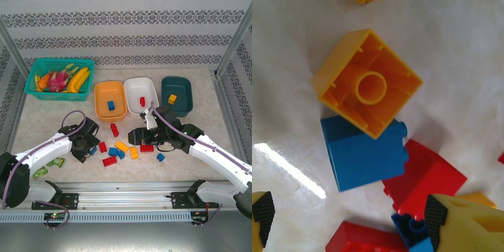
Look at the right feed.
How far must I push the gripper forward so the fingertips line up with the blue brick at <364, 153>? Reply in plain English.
Depth-wise, along the approach, the blue brick at <364, 153> lies in front of the fingers by 1.9 centimetres.
